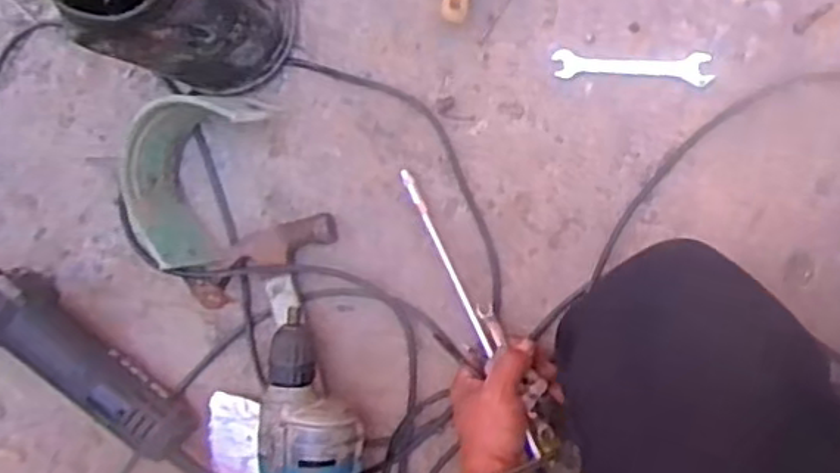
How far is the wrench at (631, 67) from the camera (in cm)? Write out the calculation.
Opposite edges: (554, 69), (712, 73)
Actual span across the view ≈ 14.4 cm
Span in pixels = sqrt((712 - 554)^2 + (73 - 69)^2) = 158 px
Focal length ≈ 830 px
Distance = focal length * actual span / span in pixels = 830 * 14.4 / 158 = 75.6 cm
